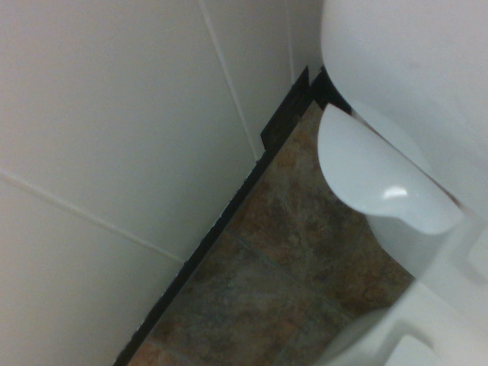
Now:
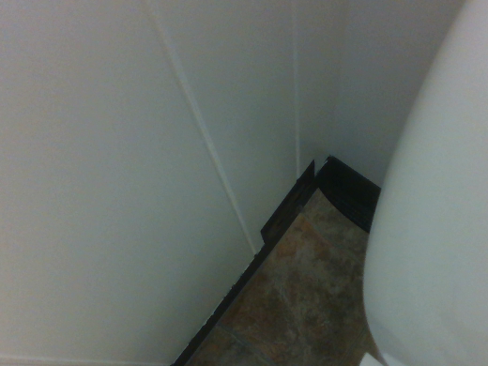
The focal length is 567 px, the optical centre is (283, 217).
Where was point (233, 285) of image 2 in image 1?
[238, 190]
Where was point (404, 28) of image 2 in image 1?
out of view
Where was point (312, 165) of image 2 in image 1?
[305, 72]
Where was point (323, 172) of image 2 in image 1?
[317, 82]
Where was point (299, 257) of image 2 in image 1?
[299, 168]
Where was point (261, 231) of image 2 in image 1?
[261, 134]
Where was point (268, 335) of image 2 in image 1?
[273, 240]
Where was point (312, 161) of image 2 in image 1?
[306, 68]
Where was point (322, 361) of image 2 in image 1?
[323, 261]
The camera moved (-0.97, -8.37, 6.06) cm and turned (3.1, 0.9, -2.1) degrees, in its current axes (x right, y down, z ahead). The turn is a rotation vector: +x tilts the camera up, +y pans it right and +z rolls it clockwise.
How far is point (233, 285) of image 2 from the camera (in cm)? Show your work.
In image 1: (238, 190)
Lens distortion: small
Without the rotation = (238, 190) rotated by (-3.1, -0.9, 2.1) degrees = (230, 219)
Parallax in y = 219 - 285 = -66 px
Pixels from centre = 219 - 217 = 2 px
Depth = (focal length * move down - pixels from centre * move ahead) / parallax = (567 * (-8.37) - 2 * 6.06) / (-66) = (-4745.79 - 12.12) / (-66) = -4757.91 / (-66) = 72.1 cm
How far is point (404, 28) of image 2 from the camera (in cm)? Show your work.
In image 1: out of view, so can't triangulate
Depth: about 43.8 cm
